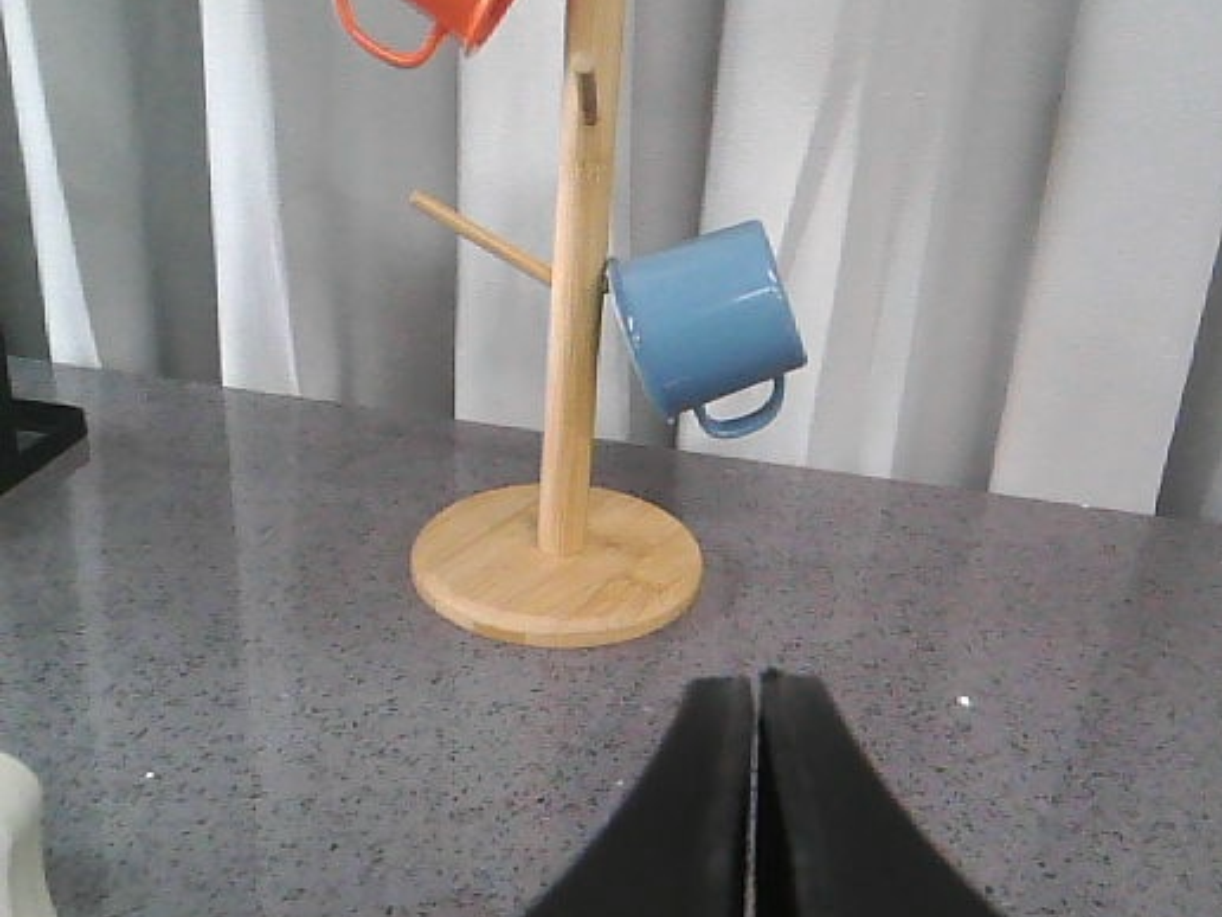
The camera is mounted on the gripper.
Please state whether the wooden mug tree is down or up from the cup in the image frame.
Down
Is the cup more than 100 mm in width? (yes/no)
No
